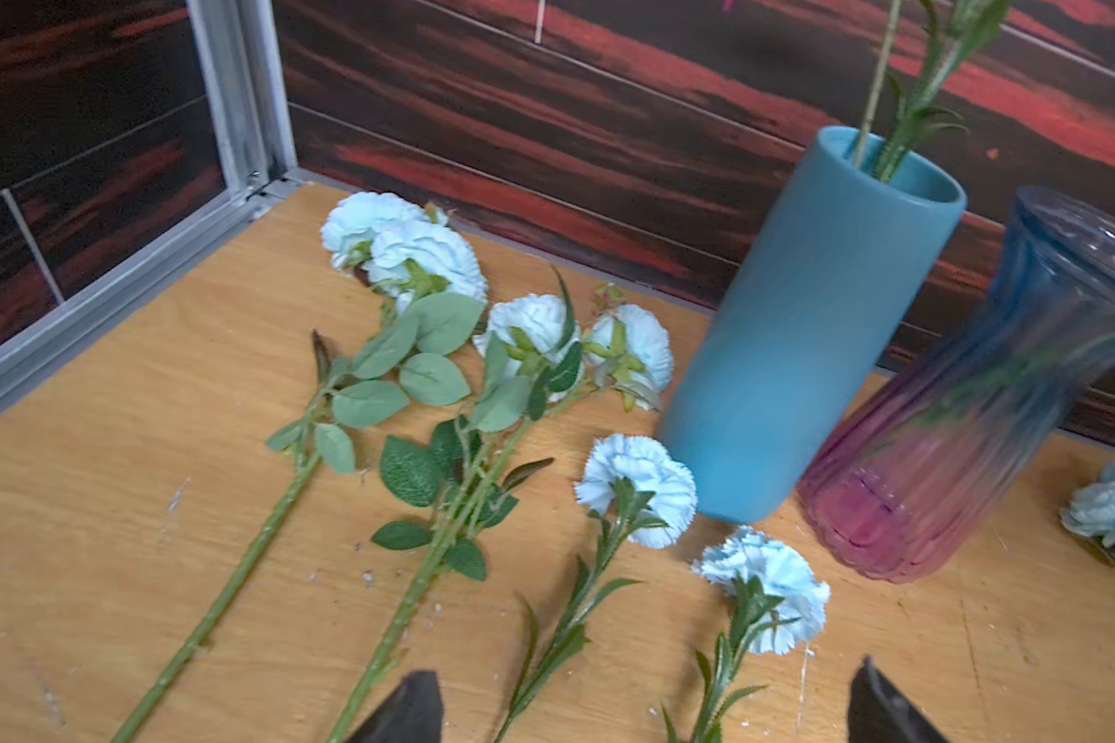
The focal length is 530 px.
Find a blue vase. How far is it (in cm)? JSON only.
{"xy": [851, 237], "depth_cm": 22.4}
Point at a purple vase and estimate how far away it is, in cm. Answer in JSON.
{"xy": [920, 462], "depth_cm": 29.8}
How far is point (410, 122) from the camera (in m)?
0.444
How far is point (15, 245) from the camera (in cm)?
32.9
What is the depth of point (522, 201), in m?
0.477
